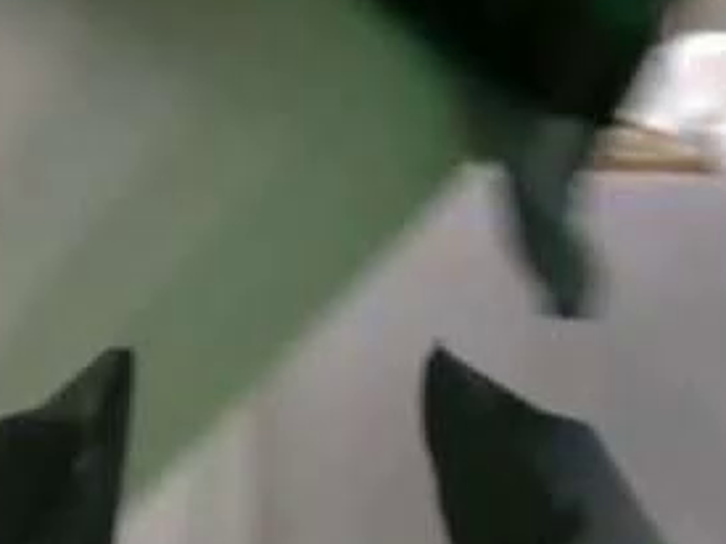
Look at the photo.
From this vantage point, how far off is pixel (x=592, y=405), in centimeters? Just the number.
76.9
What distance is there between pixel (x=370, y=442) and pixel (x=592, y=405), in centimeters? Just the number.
21.5
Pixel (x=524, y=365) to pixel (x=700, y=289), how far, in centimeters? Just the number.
14.6
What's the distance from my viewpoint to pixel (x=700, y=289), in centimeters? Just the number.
73.2
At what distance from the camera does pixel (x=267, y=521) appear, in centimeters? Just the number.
93.5
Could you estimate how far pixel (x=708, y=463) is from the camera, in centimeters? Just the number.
73.5
